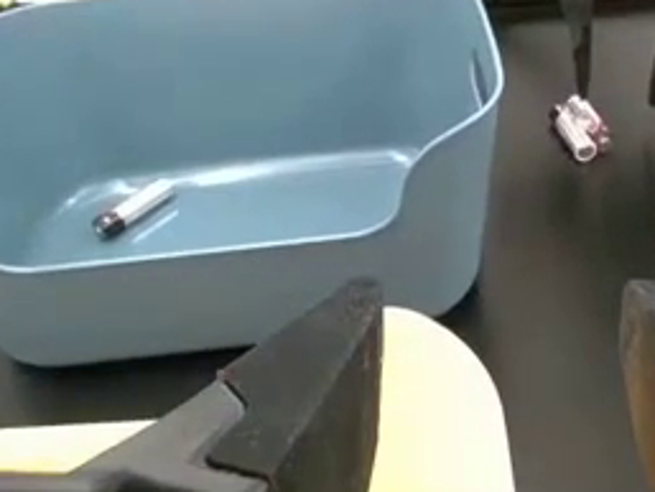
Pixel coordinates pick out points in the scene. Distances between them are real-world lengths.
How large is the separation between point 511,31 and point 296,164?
0.915ft

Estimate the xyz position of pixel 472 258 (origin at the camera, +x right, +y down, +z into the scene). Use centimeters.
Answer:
(7.6, 0.6, 42.6)

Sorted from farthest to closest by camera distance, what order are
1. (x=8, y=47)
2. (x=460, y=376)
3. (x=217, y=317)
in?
(x=8, y=47)
(x=217, y=317)
(x=460, y=376)

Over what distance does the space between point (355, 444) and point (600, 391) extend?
0.331 m

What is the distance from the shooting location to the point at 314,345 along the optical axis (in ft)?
0.279

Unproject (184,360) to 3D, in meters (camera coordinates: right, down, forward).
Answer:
(-0.071, 0.057, 0.439)

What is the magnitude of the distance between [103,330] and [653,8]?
583 mm

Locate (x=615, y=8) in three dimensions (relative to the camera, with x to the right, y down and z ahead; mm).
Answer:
(271, -223, 735)

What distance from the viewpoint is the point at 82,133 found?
0.545m

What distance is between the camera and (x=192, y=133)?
553mm

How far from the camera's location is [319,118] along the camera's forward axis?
547mm

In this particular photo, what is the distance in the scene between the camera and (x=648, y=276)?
44.7 centimetres

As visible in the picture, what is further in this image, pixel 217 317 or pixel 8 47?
pixel 8 47

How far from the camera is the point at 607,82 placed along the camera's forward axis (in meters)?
0.628

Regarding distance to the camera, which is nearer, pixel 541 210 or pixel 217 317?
pixel 217 317

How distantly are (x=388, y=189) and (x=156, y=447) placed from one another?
0.469 metres

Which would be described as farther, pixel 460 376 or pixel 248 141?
pixel 248 141

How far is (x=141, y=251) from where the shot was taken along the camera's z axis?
1.665 feet

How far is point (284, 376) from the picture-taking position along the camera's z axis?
0.258ft

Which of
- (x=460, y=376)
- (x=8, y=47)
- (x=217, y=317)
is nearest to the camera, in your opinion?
(x=460, y=376)

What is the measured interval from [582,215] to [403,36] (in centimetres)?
15.8

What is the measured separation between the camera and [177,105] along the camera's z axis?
1.774ft
